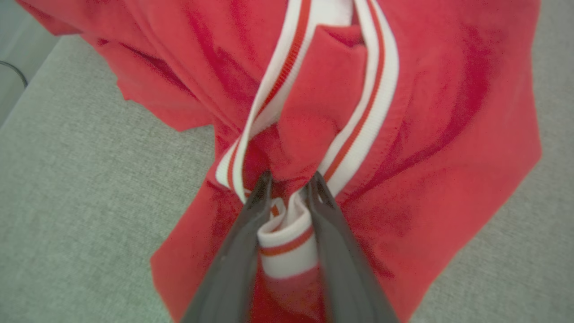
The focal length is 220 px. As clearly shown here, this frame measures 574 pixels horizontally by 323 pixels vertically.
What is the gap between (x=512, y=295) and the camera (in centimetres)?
10.6

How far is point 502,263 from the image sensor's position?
0.108 m

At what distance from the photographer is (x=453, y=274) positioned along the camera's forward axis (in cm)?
10.5

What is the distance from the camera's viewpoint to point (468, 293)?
0.104m

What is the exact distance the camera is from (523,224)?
0.113 metres

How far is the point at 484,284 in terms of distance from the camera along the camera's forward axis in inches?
4.15

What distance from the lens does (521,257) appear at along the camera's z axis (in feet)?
0.359
